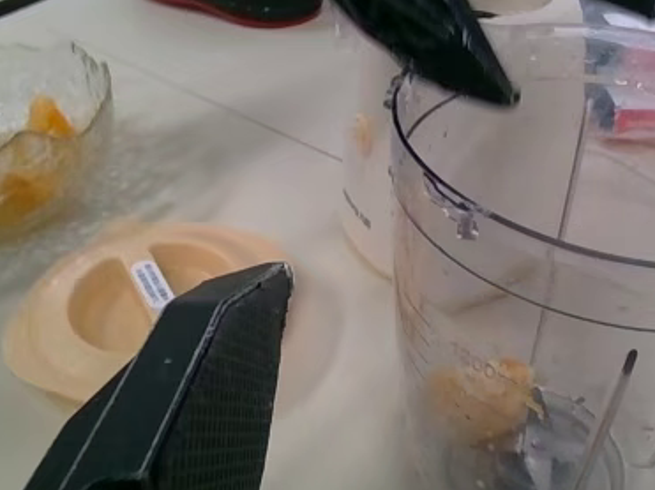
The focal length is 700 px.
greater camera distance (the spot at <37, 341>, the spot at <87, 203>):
spot at <87, 203>
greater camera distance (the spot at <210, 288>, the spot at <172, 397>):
spot at <210, 288>
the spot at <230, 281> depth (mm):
92
